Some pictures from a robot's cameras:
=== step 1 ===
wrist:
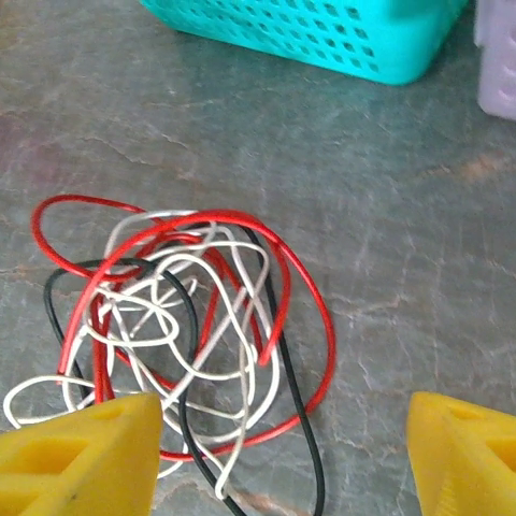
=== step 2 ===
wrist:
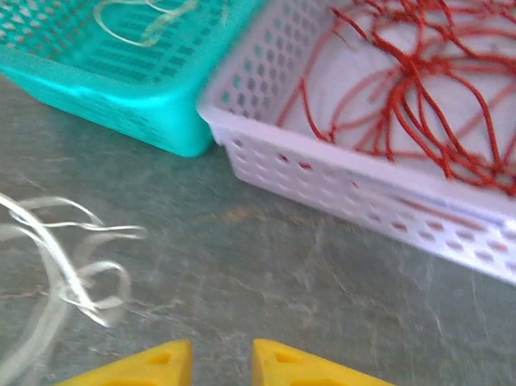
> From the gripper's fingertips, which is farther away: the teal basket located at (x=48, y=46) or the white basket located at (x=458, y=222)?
The teal basket
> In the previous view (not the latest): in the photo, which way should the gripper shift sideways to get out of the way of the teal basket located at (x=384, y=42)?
Left
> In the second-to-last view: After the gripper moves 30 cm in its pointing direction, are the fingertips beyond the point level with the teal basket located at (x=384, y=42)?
Yep
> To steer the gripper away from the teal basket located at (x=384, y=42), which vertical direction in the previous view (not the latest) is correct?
Down
